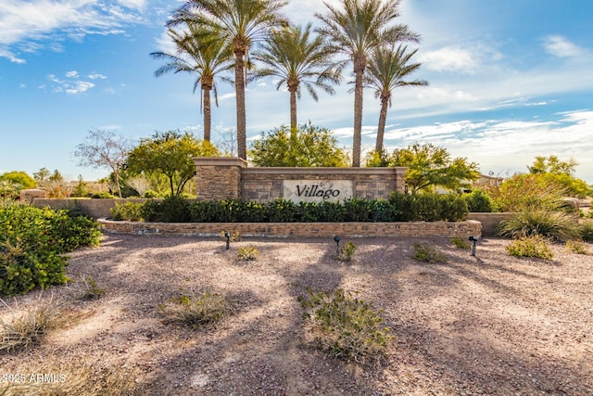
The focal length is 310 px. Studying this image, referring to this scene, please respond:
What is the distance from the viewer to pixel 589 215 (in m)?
14.0

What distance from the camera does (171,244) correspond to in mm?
8461

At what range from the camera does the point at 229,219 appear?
10352 mm

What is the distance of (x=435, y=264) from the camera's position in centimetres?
675

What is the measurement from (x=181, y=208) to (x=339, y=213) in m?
5.38

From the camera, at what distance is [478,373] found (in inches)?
116

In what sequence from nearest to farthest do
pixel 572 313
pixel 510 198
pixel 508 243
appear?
pixel 572 313, pixel 508 243, pixel 510 198

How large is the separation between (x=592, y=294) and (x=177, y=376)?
21.6ft

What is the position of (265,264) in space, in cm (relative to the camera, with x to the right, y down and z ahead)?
(-66, 141, 655)

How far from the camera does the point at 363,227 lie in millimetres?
10109

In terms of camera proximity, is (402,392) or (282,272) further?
(282,272)

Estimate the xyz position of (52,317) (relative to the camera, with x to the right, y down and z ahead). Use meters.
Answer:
(-2.96, 1.45, 3.74)

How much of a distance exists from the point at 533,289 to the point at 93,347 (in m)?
6.66

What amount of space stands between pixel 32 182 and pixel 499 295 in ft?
132

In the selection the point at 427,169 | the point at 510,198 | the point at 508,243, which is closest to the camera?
the point at 508,243

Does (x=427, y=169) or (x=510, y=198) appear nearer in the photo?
(x=510, y=198)

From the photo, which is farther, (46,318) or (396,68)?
(396,68)

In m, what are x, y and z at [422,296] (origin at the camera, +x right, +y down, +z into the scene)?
(1.98, 1.55, 4.87)

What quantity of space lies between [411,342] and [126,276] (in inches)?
191

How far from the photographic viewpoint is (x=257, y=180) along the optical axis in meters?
11.7

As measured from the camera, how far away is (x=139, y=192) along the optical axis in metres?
22.7

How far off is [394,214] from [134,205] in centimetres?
956

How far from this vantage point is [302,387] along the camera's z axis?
2.70 metres
